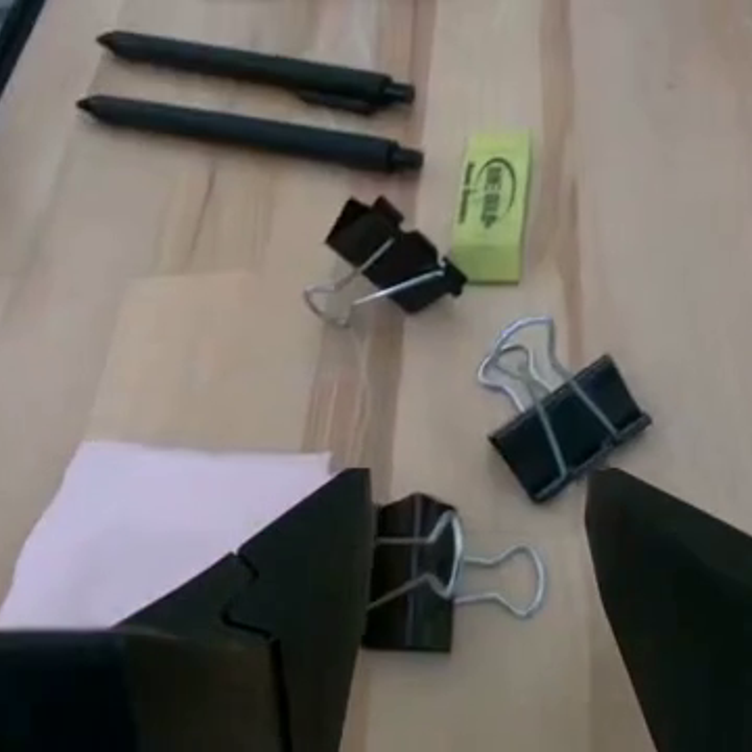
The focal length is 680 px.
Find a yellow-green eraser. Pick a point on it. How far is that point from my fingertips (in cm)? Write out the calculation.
Where the fingertips would meet: at (479, 494), depth: about 10.9 cm
Yellow-green eraser: at (491, 176), depth: about 19.9 cm
Forward = object depth - fingertip depth = 19.9 - 10.9 = 9.0 cm
Right of the fingertips: about 1.2 cm
Down from the fingertips: about -7.8 cm
Total distance = sqrt(forward^2 + right^2 + down^2) = sqrt(9.0^2 + 1.2^2 + (-7.8)^2) = 12.0 cm
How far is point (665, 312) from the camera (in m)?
0.173
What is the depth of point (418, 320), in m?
0.188
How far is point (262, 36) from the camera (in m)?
0.257
